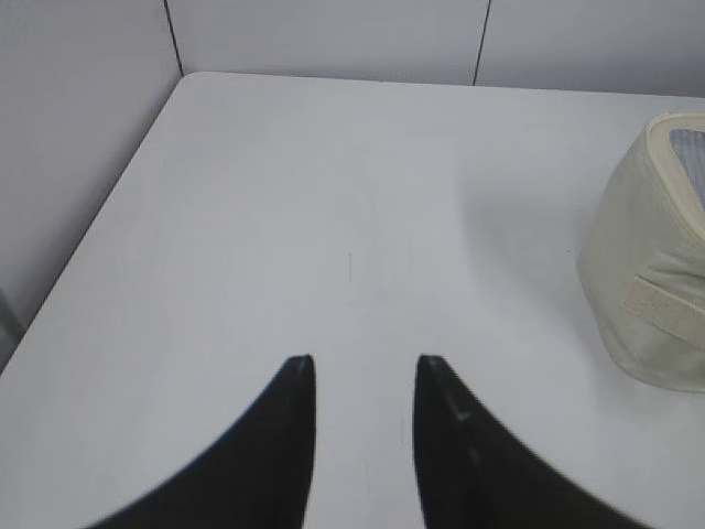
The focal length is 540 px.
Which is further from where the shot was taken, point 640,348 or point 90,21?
point 90,21

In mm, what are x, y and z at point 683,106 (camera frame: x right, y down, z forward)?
(414, -175, 685)

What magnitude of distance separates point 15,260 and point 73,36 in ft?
0.711

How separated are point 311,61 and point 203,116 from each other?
17.2 centimetres

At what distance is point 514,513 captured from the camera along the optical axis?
0.212 ft

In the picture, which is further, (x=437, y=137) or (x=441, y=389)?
(x=437, y=137)

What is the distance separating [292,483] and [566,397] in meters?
0.362

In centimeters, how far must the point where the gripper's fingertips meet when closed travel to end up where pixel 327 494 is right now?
26.2

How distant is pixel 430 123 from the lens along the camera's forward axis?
2.155ft

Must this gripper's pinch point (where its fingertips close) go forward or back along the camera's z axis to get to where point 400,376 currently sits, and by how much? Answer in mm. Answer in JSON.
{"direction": "forward", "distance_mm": 291}

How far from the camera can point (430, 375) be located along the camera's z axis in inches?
4.13

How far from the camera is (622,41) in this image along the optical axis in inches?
27.66

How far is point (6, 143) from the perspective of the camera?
444mm

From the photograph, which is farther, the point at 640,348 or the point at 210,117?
the point at 210,117

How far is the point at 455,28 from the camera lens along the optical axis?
698mm

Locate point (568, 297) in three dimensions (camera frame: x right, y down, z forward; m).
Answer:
(0.185, 0.043, 0.467)

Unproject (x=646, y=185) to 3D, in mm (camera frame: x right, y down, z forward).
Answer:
(197, -41, 366)

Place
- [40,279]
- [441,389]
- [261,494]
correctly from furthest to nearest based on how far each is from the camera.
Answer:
[40,279] > [441,389] > [261,494]

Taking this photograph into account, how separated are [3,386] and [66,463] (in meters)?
0.089

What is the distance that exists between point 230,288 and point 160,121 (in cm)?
29.4

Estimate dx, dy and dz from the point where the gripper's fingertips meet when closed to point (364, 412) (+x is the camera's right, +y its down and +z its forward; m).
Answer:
(0.005, 0.084, 0.270)

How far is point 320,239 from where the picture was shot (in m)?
0.515

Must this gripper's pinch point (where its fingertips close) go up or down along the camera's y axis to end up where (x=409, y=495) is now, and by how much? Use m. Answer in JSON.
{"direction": "down", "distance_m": 0.124}

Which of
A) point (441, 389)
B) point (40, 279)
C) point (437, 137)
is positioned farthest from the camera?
point (437, 137)

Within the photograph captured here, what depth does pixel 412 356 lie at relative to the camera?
423mm

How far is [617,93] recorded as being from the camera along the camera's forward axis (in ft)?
2.467

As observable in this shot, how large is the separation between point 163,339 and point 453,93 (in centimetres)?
47.8
